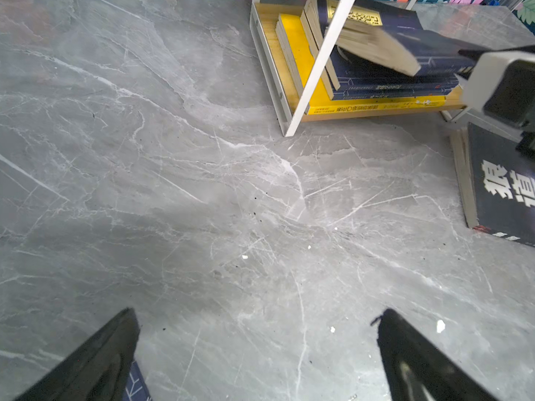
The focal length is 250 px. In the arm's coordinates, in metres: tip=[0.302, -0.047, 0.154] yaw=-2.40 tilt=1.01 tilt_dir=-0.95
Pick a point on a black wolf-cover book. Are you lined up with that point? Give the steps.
Black wolf-cover book: at (531, 204)
Spot straight below the gripper: (233, 329)
Gap right in the picture ≈ 0.399 m
Gap up in the picture ≈ 0.138 m
Picture right, in the arm's axes = (cos(yaw), sin(yaw)) = (cos(-2.40), sin(-2.40)) = (-0.737, -0.675)
Picture up, in the arm's axes = (-sin(yaw), cos(yaw)) = (0.675, -0.737)
Move = gap right × picture right + gap up × picture up = 0.399 × (-0.737, -0.675) + 0.138 × (0.675, -0.737) = (-0.201, -0.371) m
Target = tip + move = (0.302, -0.047) + (-0.201, -0.371) = (0.101, -0.418) m
Distance to move = √((-0.201)² + (-0.371)²) = 0.422 m
Lined up (within 0.02 m)? 0.422 ≥ 0.02, so no
